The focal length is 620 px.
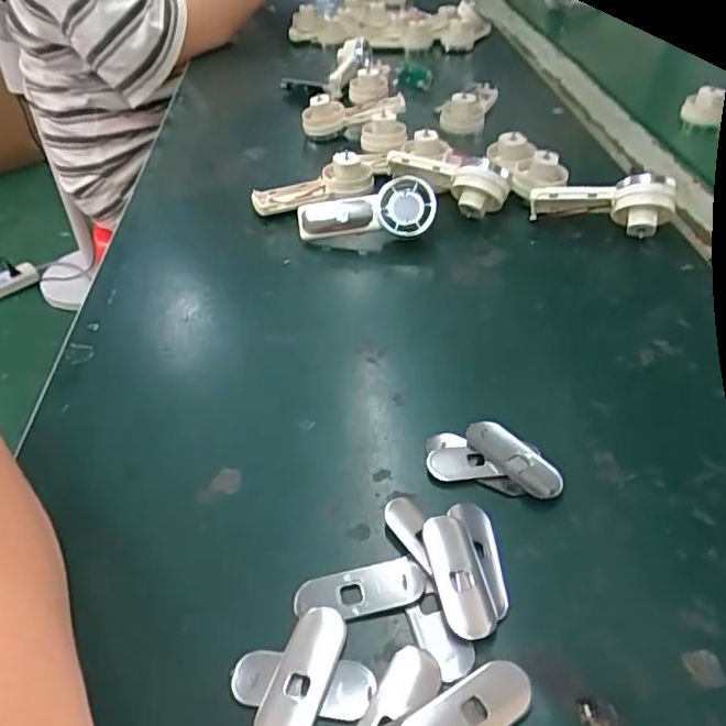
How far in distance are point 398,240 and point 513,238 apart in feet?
0.263

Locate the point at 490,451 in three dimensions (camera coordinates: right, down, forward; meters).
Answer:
(0.059, 0.041, 0.287)

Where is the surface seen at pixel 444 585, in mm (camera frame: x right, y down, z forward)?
(31, 85, 239)

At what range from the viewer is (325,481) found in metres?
0.285

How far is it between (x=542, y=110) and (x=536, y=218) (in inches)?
8.81

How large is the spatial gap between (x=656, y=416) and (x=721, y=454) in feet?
0.104

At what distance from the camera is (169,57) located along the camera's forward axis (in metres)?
0.698

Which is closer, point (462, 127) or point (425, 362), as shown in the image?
point (425, 362)

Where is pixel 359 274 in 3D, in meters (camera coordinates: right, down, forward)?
(-0.003, -0.060, 0.425)

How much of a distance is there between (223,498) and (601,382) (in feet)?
0.649

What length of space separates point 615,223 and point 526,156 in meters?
0.092

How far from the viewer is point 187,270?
0.427 meters

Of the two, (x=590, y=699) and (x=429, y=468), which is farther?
(x=429, y=468)

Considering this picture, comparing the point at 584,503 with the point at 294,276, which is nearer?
the point at 584,503

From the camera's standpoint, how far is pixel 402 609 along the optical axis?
0.782 ft

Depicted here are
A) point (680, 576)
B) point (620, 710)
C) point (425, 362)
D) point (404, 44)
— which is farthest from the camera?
point (404, 44)

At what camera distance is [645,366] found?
1.086 feet

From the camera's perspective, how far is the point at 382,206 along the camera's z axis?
0.426m

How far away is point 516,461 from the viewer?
28.2 centimetres

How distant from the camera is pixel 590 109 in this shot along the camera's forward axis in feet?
1.951

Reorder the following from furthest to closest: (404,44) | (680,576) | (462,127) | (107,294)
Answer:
(404,44), (462,127), (107,294), (680,576)

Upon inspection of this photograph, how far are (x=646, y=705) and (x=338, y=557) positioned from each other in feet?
0.393

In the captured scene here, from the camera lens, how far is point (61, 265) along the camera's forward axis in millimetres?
1573
